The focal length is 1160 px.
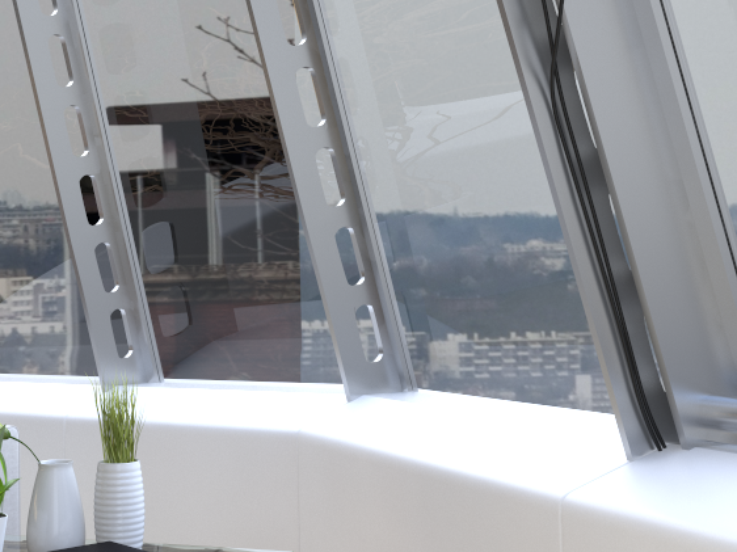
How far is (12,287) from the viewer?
5430mm

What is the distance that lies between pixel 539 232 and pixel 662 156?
27.5 inches

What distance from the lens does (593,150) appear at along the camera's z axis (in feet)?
8.95

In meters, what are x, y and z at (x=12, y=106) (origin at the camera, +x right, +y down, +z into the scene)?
(-1.59, -0.76, 5.08)

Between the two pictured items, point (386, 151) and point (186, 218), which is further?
point (186, 218)

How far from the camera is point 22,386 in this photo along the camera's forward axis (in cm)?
520

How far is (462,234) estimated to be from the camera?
12.3ft

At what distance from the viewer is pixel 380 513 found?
3.47 meters

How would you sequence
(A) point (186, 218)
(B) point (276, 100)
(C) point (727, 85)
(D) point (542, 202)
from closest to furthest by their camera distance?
(C) point (727, 85)
(D) point (542, 202)
(B) point (276, 100)
(A) point (186, 218)

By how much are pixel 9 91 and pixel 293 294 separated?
1651mm

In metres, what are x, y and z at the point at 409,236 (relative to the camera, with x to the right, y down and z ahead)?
(0.14, -0.14, 4.05)

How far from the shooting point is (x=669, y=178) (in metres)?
2.71

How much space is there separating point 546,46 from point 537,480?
3.34ft

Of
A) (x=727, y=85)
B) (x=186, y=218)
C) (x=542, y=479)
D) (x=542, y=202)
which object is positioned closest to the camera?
(x=727, y=85)

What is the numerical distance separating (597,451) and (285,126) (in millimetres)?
1709

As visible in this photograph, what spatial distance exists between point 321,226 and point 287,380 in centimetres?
85

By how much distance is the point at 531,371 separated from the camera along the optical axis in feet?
11.9

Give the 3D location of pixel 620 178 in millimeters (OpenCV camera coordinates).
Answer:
(564, -219, 2653)

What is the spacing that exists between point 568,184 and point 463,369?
1416mm

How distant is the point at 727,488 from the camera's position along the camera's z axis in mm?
2432

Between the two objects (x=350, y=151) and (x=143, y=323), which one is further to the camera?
(x=143, y=323)

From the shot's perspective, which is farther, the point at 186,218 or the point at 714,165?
the point at 186,218

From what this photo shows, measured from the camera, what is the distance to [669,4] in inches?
104
